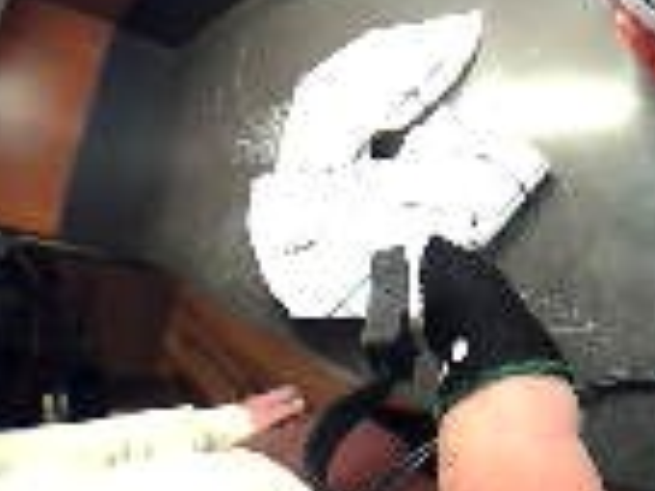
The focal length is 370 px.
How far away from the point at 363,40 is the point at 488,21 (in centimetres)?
15.9

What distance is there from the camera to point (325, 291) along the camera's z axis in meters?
0.356

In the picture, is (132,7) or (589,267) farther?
(132,7)

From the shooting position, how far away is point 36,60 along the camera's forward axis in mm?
698

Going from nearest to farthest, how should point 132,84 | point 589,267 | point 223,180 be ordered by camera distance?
point 589,267
point 223,180
point 132,84

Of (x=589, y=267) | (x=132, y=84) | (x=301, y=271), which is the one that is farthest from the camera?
(x=132, y=84)

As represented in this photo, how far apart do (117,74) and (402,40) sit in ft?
2.772

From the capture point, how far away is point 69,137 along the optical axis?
2.647ft

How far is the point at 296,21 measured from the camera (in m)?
0.553

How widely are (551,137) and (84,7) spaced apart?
3.550ft

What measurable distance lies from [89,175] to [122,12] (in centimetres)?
45.6

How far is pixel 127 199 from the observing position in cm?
94.6

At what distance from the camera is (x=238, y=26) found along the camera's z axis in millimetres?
699

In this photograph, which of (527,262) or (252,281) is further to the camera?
(252,281)

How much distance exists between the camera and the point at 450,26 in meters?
0.348

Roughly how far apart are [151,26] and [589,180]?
3.322 ft

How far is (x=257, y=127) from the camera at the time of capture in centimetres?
57.8

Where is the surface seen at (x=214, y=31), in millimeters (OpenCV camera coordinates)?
(-259, -521, 785)

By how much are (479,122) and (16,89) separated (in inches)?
40.10

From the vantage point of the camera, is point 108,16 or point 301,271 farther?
point 108,16

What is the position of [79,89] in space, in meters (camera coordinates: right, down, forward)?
(-0.647, -0.416, 0.796)

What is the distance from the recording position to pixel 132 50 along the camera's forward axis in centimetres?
86.6

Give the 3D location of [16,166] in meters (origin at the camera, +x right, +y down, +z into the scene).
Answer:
(-0.779, -0.194, 0.726)
